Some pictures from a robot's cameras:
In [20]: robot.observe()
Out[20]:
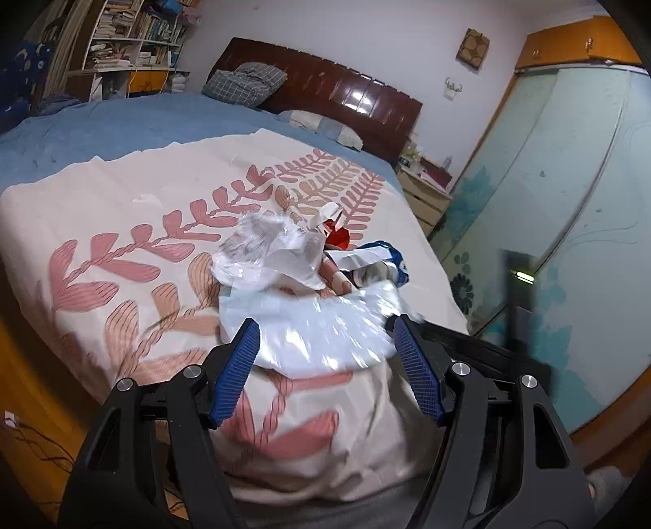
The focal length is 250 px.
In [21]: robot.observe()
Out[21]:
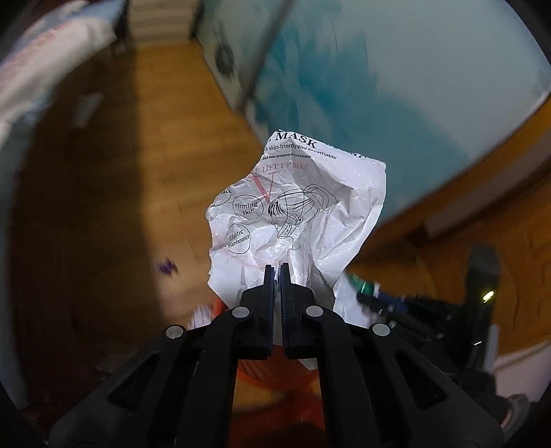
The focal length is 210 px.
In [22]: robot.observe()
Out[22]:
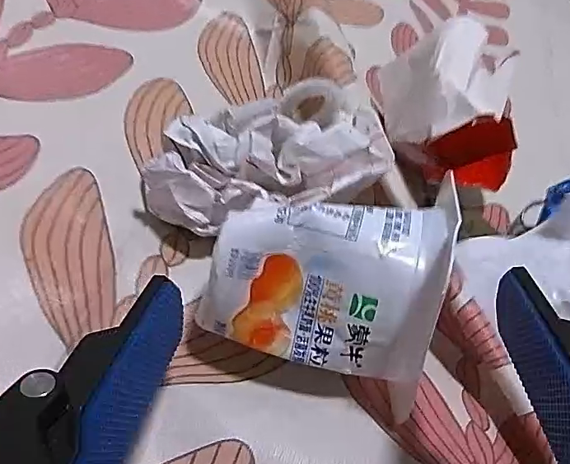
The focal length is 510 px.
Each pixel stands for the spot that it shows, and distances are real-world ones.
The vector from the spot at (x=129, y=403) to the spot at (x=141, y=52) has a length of 0.182 metres.
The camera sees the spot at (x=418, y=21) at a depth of 0.368 metres.
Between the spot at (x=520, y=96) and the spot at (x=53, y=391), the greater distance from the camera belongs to the spot at (x=520, y=96).
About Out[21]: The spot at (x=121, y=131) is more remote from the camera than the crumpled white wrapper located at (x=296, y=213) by 0.518 metres.
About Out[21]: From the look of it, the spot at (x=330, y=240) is 0.118 metres from the camera.
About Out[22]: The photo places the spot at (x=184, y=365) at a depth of 0.147 metres.
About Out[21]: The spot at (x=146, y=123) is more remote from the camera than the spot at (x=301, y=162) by 0.592 metres.
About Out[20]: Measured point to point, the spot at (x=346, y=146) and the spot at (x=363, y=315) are 1.612 metres apart.
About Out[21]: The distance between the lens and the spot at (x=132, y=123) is 0.686 metres.
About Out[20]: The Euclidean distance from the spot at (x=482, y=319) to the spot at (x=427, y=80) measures 1.994 metres.
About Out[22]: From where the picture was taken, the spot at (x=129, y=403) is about 0.093 metres away.
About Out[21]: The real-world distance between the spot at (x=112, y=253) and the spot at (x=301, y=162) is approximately 0.633 metres.
